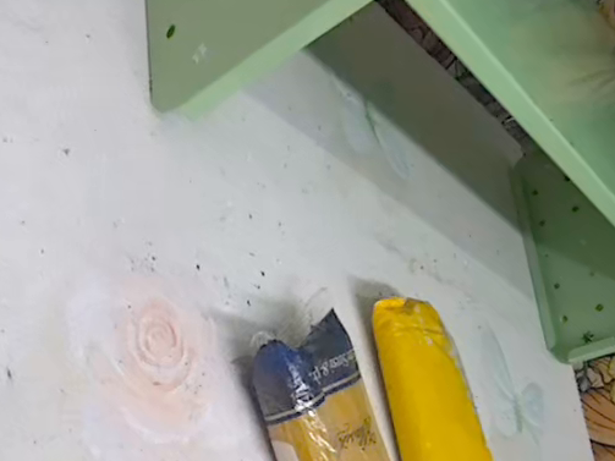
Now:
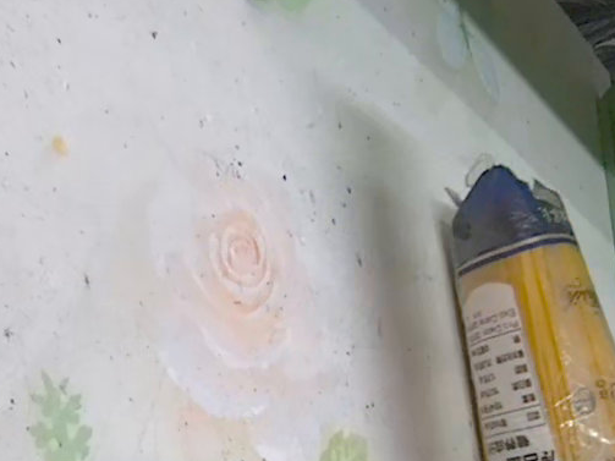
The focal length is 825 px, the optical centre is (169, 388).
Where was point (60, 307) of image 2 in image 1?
out of view
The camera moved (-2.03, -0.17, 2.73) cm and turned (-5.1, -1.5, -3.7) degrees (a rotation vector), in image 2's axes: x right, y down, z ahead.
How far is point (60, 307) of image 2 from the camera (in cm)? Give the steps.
In image 1: out of view, so can't triangulate
Estimated depth ≈ 23.9 cm
